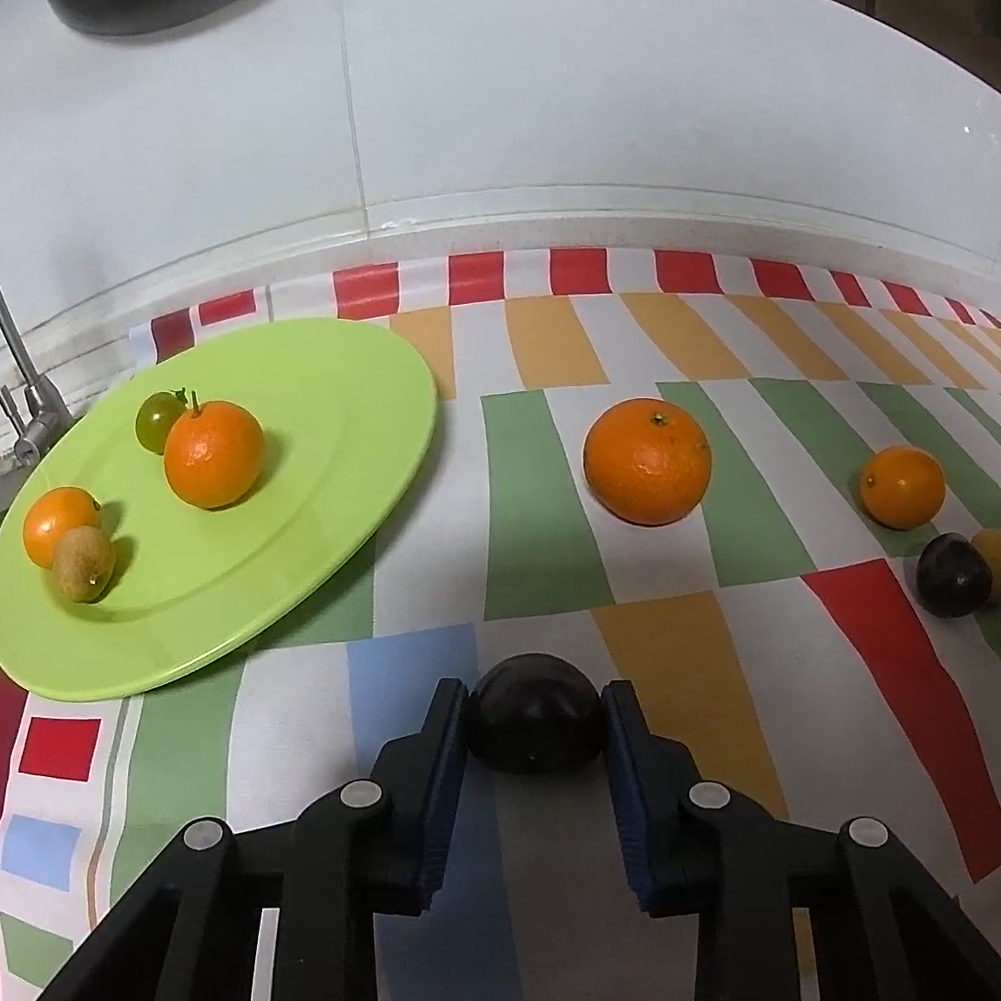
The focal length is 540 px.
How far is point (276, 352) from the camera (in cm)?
23.4
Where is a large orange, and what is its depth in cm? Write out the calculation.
Pixel: (647, 461)
Edge pixels: (582, 463), (712, 463)
Apparent span = 712 - 582 = 130 px
Actual span: about 4.0 cm
Depth = focal length * actual span / apparent span = 540 * 4.0 / 130 = 16.6 cm
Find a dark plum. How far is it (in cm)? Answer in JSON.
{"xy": [532, 722], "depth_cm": 10.3}
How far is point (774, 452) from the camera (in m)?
0.20
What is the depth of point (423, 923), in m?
0.10
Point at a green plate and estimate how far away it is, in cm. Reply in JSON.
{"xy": [332, 456], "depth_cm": 18.6}
